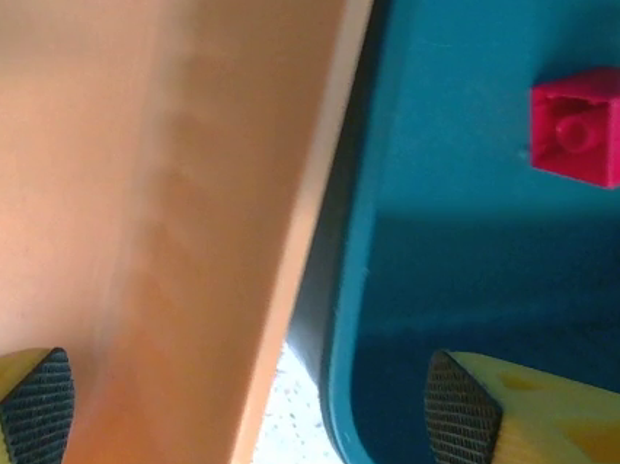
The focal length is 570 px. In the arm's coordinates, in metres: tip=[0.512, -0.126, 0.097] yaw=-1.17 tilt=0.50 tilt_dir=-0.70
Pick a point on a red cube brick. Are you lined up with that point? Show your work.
Red cube brick: pixel (607, 124)
Where the gripper would land: (132, 232)
Error right in the image ≈ 0.151 m
Error up in the image ≈ 0.025 m
Image right, in the arm's axes = (cos(yaw), sin(yaw)) = (cos(-1.17), sin(-1.17)) = (0.390, -0.921)
Image up, in the arm's axes = (-sin(yaw), cos(yaw)) = (0.921, 0.390)
Move = error right × image right + error up × image up = 0.151 × (0.390, -0.921) + 0.025 × (0.921, 0.390) = (0.082, -0.129) m
New position = tip + move = (0.512, -0.126) + (0.082, -0.129) = (0.594, -0.255) m
Length of the move = √(0.082² + (-0.129)²) = 0.153 m
Lined up (within 0.02 m)? 0.153 ≥ 0.02, so no
